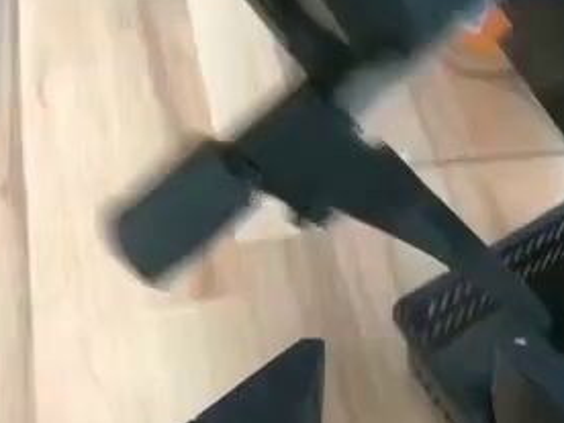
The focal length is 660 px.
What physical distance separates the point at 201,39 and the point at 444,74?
0.142 metres

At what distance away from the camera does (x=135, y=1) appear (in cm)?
40.5

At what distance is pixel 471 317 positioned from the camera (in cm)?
29.4

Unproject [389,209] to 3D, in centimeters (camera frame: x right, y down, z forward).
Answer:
(2.7, 0.0, 16.4)

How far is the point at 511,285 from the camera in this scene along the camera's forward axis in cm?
17.4

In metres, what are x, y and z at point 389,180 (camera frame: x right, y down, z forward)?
(0.026, -0.007, 0.160)

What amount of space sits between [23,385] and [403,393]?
15.9 cm

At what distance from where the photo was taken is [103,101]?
36.4cm

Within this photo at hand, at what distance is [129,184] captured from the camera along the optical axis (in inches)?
13.23

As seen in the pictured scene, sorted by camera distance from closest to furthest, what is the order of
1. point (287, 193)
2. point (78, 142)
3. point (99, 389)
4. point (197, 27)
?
1. point (287, 193)
2. point (99, 389)
3. point (78, 142)
4. point (197, 27)

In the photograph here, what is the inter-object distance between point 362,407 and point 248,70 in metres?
0.199

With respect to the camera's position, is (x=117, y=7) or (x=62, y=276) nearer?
(x=62, y=276)

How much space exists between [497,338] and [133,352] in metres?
0.164

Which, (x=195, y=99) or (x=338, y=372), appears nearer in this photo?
(x=338, y=372)

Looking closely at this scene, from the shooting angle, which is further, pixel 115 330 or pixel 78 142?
pixel 78 142

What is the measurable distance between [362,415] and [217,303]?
0.082 meters

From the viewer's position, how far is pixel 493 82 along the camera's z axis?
387 mm

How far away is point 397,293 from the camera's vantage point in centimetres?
31.0

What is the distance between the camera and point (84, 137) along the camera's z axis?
1.148 ft

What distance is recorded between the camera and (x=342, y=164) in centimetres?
15.7

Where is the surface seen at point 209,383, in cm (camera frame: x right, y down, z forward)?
(-3.0, 7.3, 28.4)

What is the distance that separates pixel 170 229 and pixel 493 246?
0.156 m

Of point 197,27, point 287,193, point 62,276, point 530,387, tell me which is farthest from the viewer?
point 197,27
